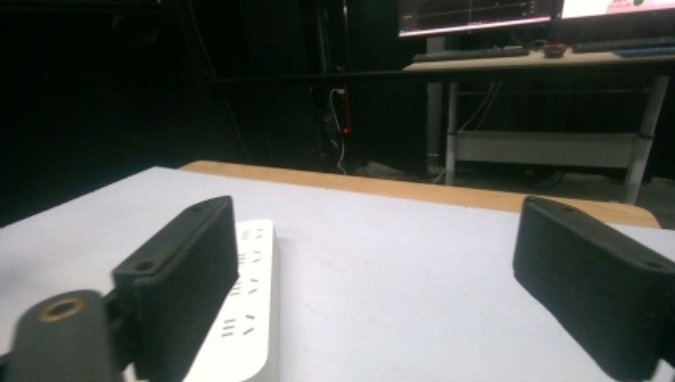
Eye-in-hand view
How far off is the spot at pixel (x=309, y=153) from whoever took this picture? Answer in centimetres.
Answer:
182 cm.
How far off is the spot at pixel (x=542, y=169) from whoever took this picture? Answer in centimetres.
Answer:
215 cm.
How far off is the spot at pixel (x=604, y=196) from whoever took this picture? Answer in centimetres.
Answer:
187 cm.
